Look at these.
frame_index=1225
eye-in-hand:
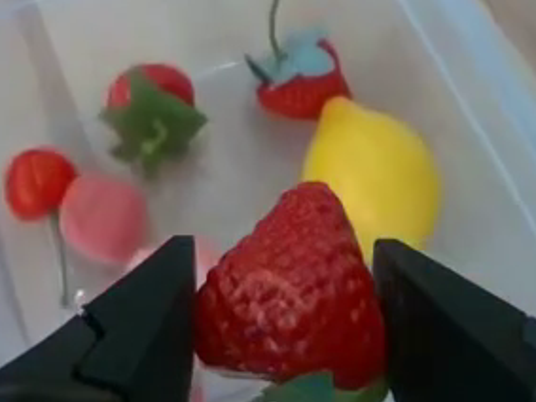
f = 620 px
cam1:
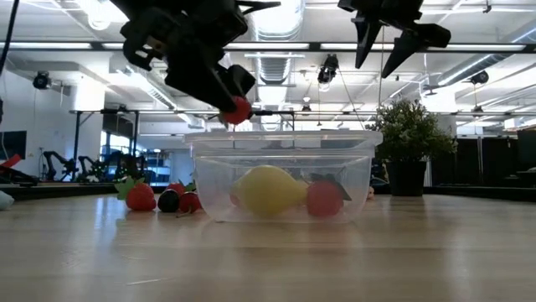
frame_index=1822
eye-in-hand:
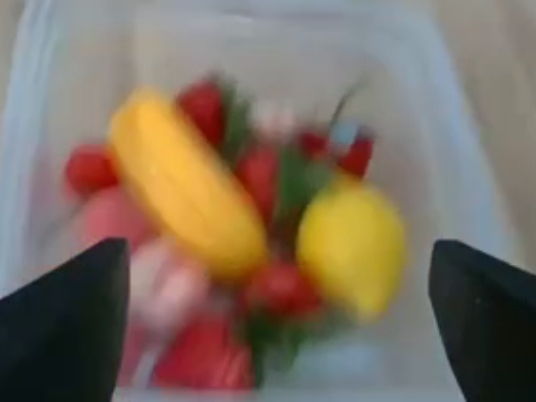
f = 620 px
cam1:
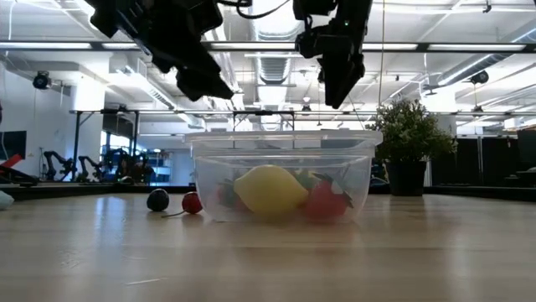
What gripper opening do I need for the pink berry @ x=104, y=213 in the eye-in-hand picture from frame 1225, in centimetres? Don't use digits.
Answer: three centimetres
